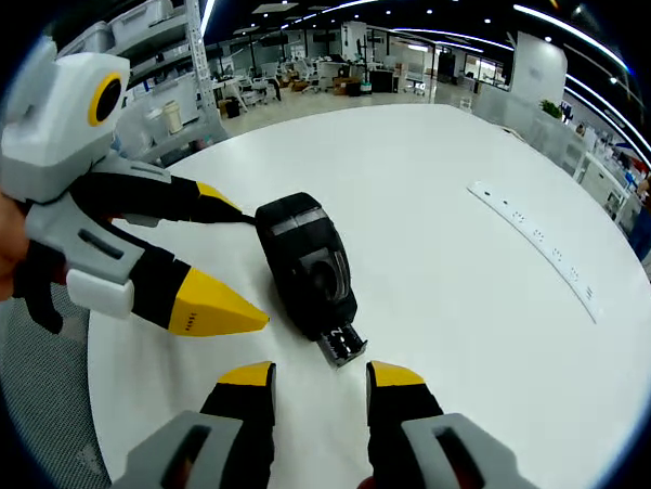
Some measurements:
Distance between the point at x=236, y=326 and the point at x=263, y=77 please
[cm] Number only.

496.5

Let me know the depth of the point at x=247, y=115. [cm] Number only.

328.4

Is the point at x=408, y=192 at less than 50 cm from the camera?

yes

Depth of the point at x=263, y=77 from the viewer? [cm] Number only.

355.9

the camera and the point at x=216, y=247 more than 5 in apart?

yes

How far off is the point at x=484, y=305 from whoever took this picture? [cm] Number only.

17.1

